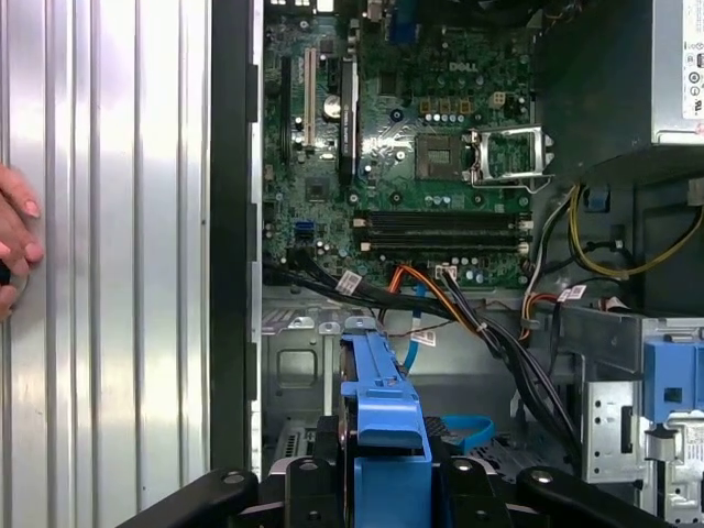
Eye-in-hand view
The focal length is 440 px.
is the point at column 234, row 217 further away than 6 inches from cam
Yes

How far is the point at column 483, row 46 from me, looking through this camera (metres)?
Somewhere near 0.398 metres.

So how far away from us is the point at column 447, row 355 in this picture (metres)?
About 0.416 metres.

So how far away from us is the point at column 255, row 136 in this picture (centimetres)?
Around 23.8 centimetres.

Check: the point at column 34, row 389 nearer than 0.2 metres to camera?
No

